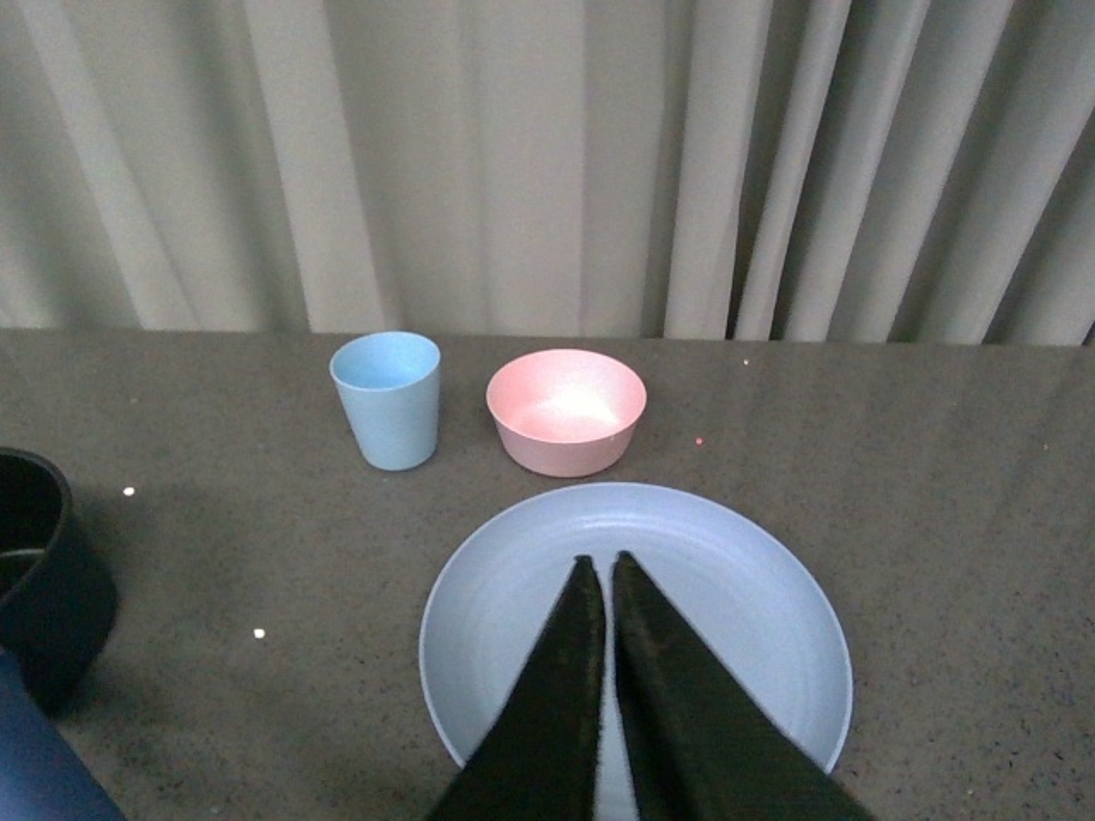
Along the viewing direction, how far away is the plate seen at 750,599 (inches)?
Around 15.8in
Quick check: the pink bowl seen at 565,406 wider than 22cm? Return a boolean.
False
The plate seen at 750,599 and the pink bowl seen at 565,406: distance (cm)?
Around 22.2cm
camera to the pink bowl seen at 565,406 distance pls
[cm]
Around 55.7cm
